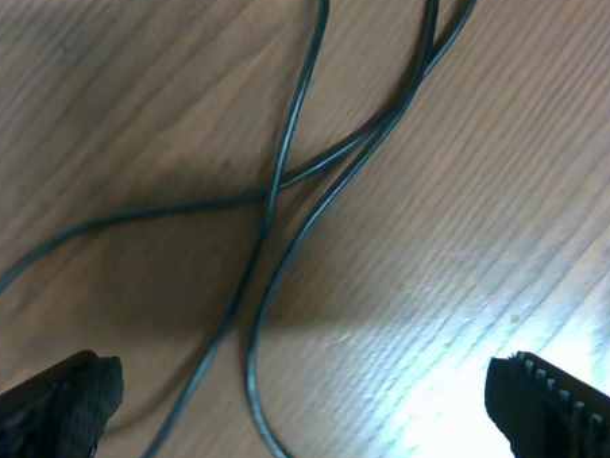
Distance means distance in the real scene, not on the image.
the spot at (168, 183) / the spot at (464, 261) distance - 0.14 metres
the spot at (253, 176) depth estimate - 0.20 metres
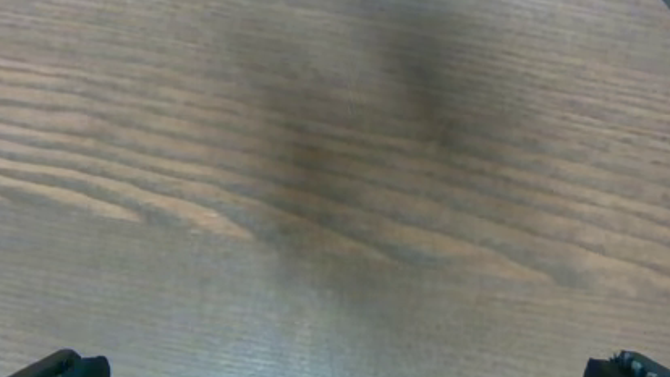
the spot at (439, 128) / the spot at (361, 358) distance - 0.13 metres
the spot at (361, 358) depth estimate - 0.27 metres
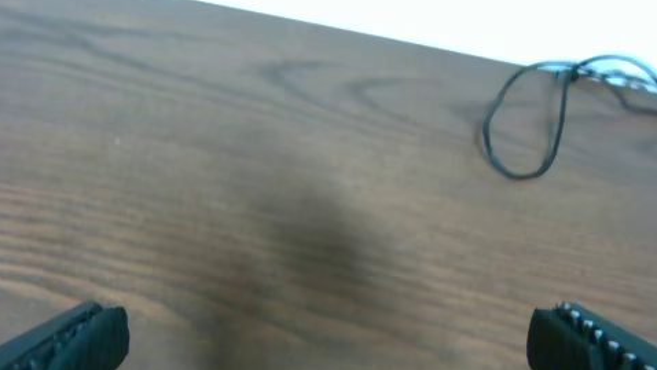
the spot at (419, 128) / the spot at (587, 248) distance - 0.18 metres
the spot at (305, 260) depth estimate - 0.33 metres
